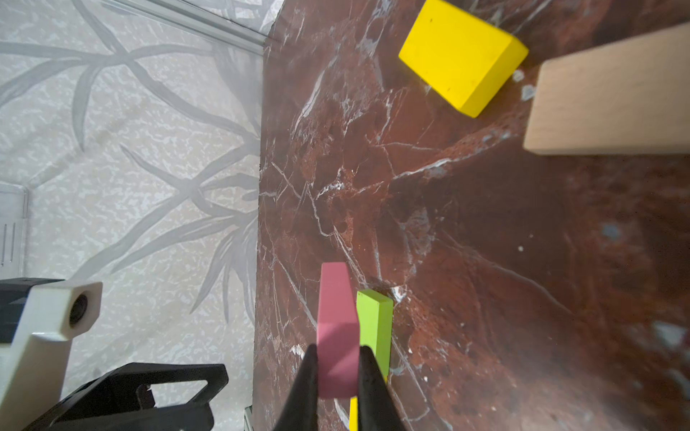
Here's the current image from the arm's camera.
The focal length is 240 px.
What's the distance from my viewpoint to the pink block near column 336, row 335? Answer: 3.3 inches
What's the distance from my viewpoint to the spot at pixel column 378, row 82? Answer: 7.3 inches
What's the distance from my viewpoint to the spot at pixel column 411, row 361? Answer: 6.0 inches
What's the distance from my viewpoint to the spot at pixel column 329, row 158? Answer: 9.7 inches
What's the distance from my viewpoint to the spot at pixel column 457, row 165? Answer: 5.1 inches
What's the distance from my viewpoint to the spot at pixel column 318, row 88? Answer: 10.6 inches
